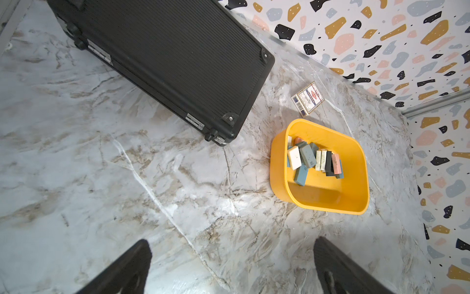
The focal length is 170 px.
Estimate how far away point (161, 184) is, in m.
0.268
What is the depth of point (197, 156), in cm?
29.9
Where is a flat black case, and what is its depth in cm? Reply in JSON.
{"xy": [165, 56], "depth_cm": 24.9}
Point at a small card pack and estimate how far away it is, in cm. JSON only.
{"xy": [307, 97], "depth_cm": 42.2}
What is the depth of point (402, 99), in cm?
63.8
